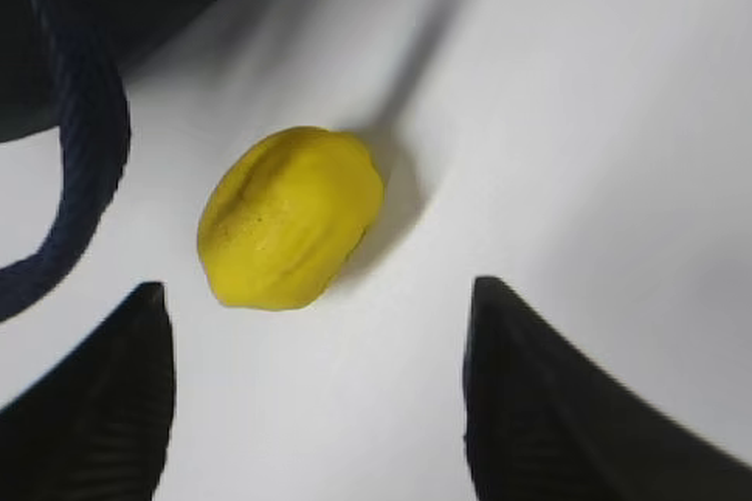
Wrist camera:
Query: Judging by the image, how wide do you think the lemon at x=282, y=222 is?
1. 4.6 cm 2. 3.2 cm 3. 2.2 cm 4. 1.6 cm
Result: 1
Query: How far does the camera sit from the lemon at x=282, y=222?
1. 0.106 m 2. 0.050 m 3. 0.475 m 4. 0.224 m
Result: 4
